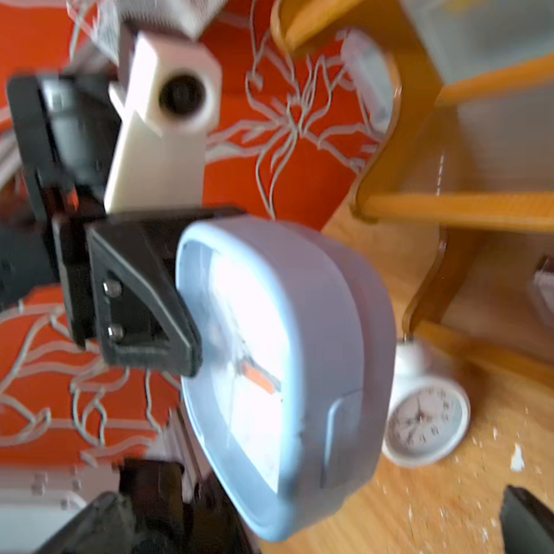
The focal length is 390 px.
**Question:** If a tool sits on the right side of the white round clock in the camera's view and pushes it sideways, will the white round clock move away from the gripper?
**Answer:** no

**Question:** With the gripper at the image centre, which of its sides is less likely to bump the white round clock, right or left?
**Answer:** left

